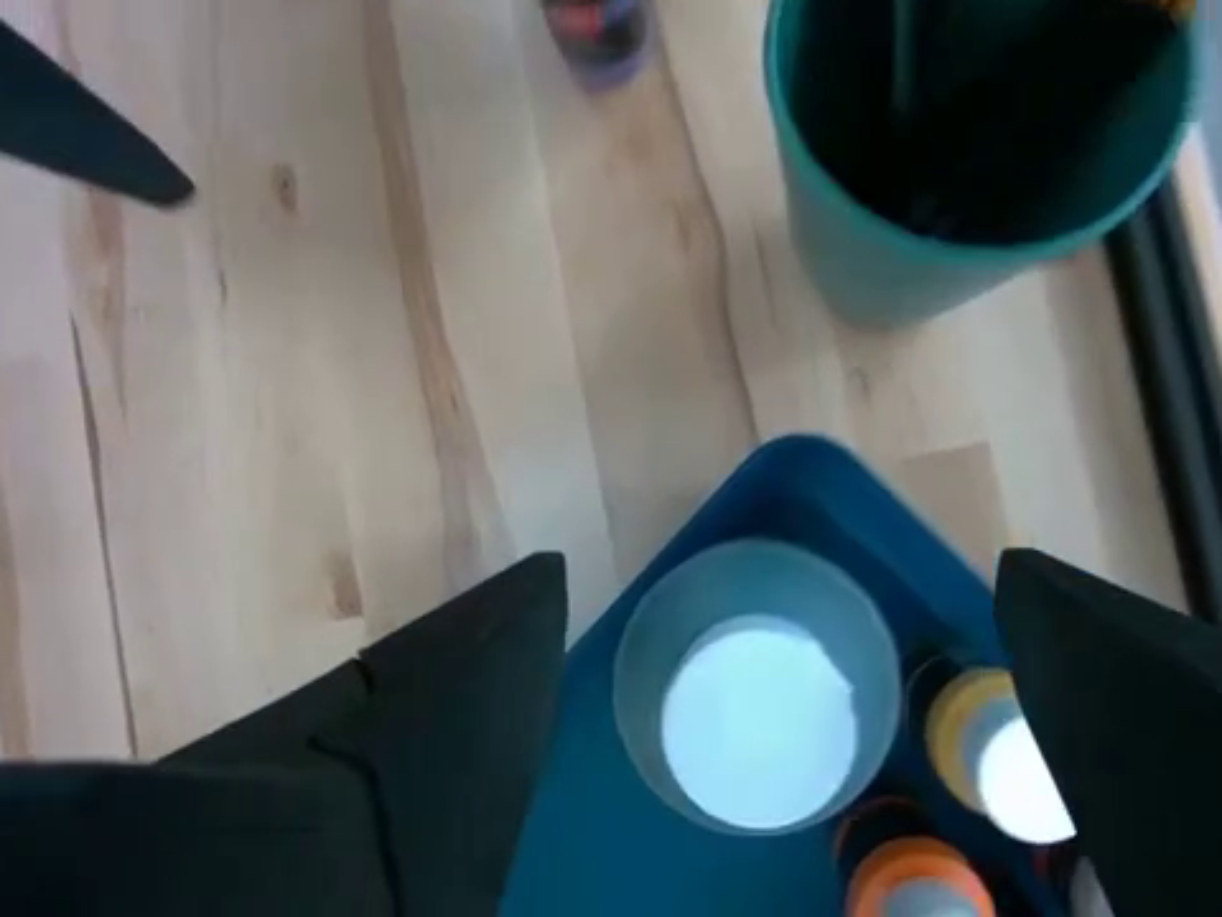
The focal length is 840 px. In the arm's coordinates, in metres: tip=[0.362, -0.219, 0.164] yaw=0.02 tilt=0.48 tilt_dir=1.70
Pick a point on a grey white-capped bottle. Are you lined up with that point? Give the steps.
Grey white-capped bottle: at (759, 689)
Where the gripper would land: (798, 590)
Error right in the picture ≈ -0.006 m
Error up in the picture ≈ -0.014 m
Picture right, in the arm's axes = (cos(yaw), sin(yaw)) = (cos(0.02), sin(0.02)) = (1.000, 0.020)
Picture up, in the arm's axes = (-sin(yaw), cos(yaw)) = (-0.020, 1.000)
Move = error right × picture right + error up × picture up = -0.006 × (1.000, 0.020) + (-0.014) × (-0.020, 1.000) = (-0.006, -0.014) m
New position = tip + move = (0.362, -0.219) + (-0.006, -0.014) = (0.356, -0.233) m
Length of the move = √((-0.006)² + (-0.014)²) = 0.015 m
Lined up (within 0.02 m)? 0.015 < 0.02, so yes
